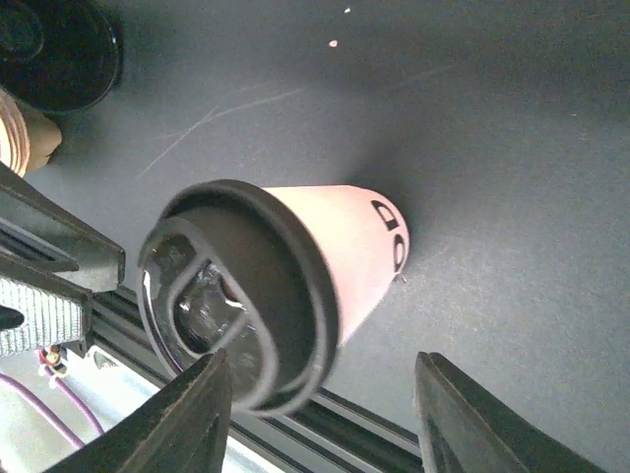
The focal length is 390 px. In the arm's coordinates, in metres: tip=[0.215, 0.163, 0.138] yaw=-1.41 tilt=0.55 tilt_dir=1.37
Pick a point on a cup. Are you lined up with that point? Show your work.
Cup: pixel (325, 256)
Going straight down, the gripper lands at: (445, 241)
Error right in the image ≈ -0.018 m
Error up in the image ≈ 0.018 m, ignoring height (the point only appears below the landing spot because of the viewpoint)
Image right, in the arm's axes = (cos(yaw), sin(yaw)) = (cos(-1.41), sin(-1.41)) = (0.160, -0.987)
Image up, in the arm's axes = (-sin(yaw), cos(yaw)) = (0.987, 0.160)
Move = error right × image right + error up × image up = -0.018 × (0.160, -0.987) + 0.018 × (0.987, 0.160) = (0.015, 0.021) m
Goal = tip + move = (0.215, 0.163) + (0.015, 0.021) = (0.230, 0.184) m
Distance to move = √(0.015² + 0.021²) = 0.026 m
Lined up (within 0.02 m)? 0.026 ≥ 0.02, so no
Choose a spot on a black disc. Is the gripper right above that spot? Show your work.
Black disc: pixel (54, 48)
Going straight down, the gripper lands at: (445, 241)
Error right in the image ≈ -0.332 m
Error up in the image ≈ 0.131 m
Image right, in the arm's axes = (cos(yaw), sin(yaw)) = (cos(-1.41), sin(-1.41)) = (0.160, -0.987)
Image up, in the arm's axes = (-sin(yaw), cos(yaw)) = (0.987, 0.160)
Move = error right × image right + error up × image up = -0.332 × (0.160, -0.987) + 0.131 × (0.987, 0.160) = (0.076, 0.349) m
Goal = tip + move = (0.215, 0.163) + (0.076, 0.349) = (0.291, 0.512) m
Distance to move = √(0.076² + 0.349²) = 0.357 m
Lined up (within 0.02 m)? 0.357 ≥ 0.02, so no
